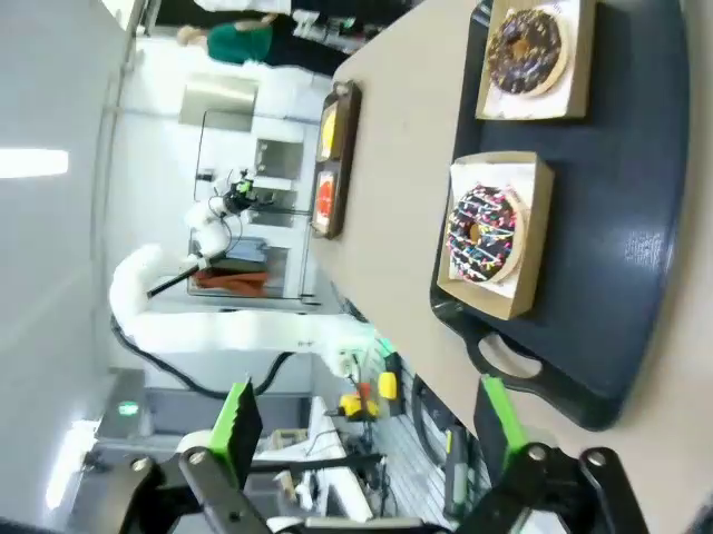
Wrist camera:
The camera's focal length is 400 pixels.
Give me the depth of the surface at (673, 408).
20 cm
quick check: the sprinkled donut located at (482, 234) or the surface at (26, 249) closer to cam?
the sprinkled donut located at (482, 234)
Now find how far the sprinkled donut located at (482, 234) is from the surface at (26, 249).
297 cm
how far away is the surface at (595, 482) from the camera in this shot
7 cm
Checking: how far is the surface at (274, 87) from my camera right now?
386 cm
Seen from the camera, which is farther off, the surface at (69, 434) or the surface at (428, 95)?
the surface at (69, 434)
The surface at (99, 79) — depth?
288 cm
